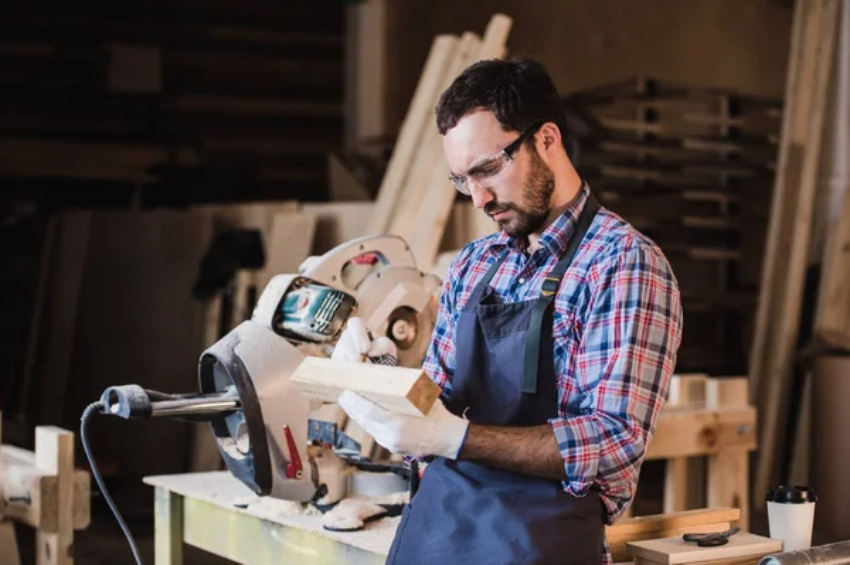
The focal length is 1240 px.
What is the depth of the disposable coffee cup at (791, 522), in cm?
236.7
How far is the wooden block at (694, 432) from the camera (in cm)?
400.0
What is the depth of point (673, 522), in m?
2.484
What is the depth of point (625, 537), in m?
2.439
